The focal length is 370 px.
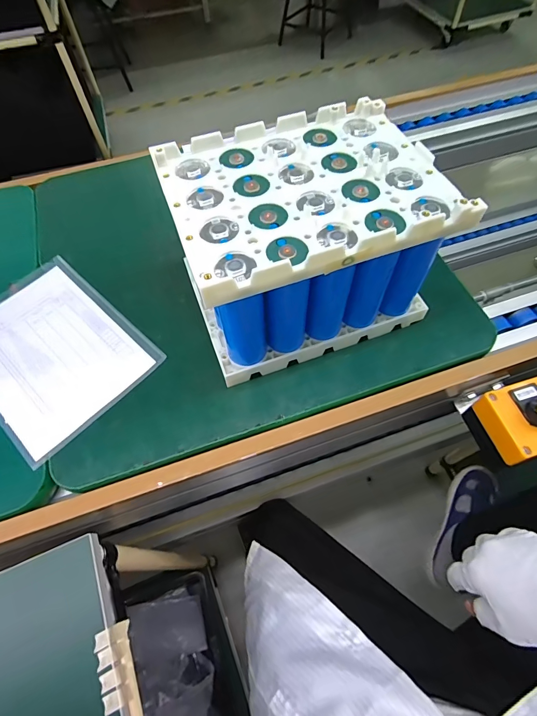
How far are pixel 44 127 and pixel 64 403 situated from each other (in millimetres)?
1792

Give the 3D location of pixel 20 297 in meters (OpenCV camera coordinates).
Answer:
(-0.309, -0.076, 0.460)

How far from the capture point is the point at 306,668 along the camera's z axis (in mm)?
364

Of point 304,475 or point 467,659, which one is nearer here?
point 467,659

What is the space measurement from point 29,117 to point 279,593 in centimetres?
203.4

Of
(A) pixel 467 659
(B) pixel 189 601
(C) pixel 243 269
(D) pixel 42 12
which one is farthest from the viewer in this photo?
(D) pixel 42 12

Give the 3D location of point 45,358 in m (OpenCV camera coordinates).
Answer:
(-0.252, 0.000, 0.417)

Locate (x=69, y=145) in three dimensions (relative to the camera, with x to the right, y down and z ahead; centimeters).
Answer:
(-90.0, -96.4, 167.0)

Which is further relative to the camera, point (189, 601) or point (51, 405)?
point (189, 601)

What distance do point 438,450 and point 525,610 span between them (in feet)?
2.731

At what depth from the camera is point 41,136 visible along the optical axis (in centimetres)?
165.7

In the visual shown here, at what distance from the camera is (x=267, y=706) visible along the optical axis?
0.362 m

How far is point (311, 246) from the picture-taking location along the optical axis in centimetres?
28.7

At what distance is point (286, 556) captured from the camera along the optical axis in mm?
498

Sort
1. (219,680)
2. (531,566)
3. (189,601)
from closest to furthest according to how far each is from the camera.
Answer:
(531,566) → (219,680) → (189,601)

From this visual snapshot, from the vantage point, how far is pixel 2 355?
16.49 inches

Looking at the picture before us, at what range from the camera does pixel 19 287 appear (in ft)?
1.550

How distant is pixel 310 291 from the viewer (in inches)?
12.81

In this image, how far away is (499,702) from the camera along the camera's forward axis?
13.15 inches

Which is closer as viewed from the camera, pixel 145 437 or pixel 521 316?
pixel 145 437

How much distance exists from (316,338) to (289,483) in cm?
42.4

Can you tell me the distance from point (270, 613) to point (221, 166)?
0.483 m

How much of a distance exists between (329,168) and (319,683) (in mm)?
481
